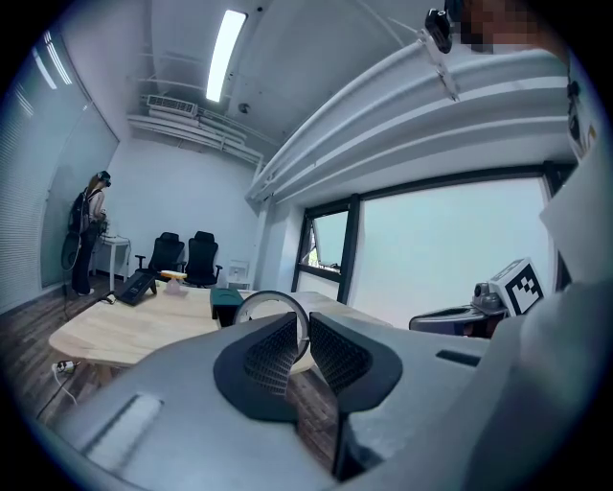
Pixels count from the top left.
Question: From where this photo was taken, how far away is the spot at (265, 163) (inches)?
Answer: 105.2

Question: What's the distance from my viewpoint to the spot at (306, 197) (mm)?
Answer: 1832

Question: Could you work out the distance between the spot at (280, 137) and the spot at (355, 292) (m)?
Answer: 3.023

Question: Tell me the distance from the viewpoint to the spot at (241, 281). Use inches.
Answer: 95.5

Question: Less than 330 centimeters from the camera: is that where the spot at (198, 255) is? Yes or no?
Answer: Yes.

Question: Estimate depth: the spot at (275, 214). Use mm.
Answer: 2701

